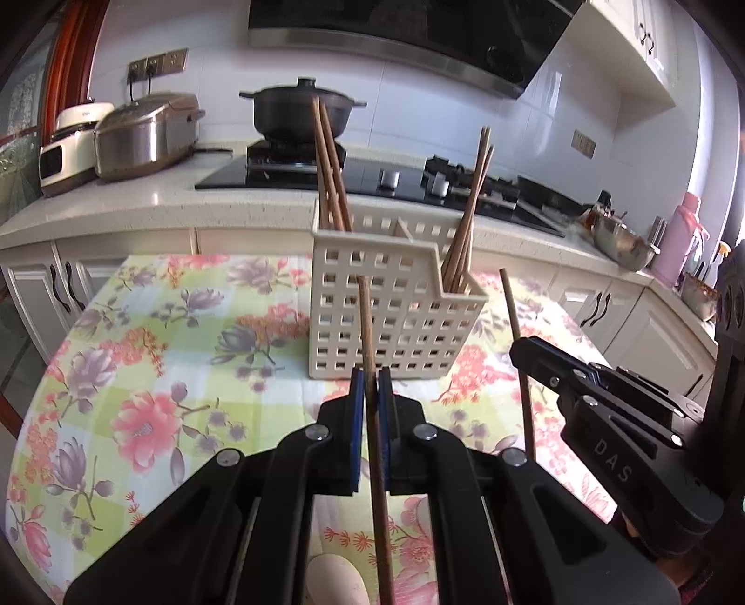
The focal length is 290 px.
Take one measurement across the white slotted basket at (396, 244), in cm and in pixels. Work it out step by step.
True size ≈ 16.3 cm
Edges: (397, 377), (401, 203)
Apparent size = √((401 - 397)² + (377 - 203)²) = 174 px
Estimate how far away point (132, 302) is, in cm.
28.4
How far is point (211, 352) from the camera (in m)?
0.26
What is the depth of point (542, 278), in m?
0.56
